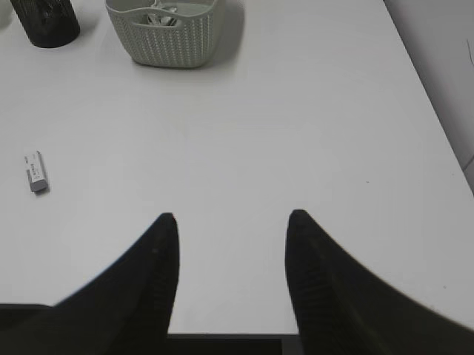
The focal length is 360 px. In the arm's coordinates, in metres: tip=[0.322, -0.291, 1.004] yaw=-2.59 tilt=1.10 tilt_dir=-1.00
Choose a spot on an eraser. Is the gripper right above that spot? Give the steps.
Eraser: pixel (36, 170)
Spot straight below the gripper: below the image
Error right in the image ≈ -0.220 m
Error up in the image ≈ 0.193 m
Image right, in the arm's axes = (cos(yaw), sin(yaw)) = (cos(-2.59), sin(-2.59)) = (-0.852, -0.524)
Image up, in the arm's axes = (-sin(yaw), cos(yaw)) = (0.524, -0.852)
Move = error right × image right + error up × image up = -0.220 × (-0.852, -0.524) + 0.193 × (0.524, -0.852) = (0.289, -0.049) m
New position = tip + move = (0.322, -0.291) + (0.289, -0.049) = (0.611, -0.340) m
Length of the move = √(0.289² + (-0.049)²) = 0.293 m
Lined up (within 0.02 m)? 0.293 ≥ 0.02, so no
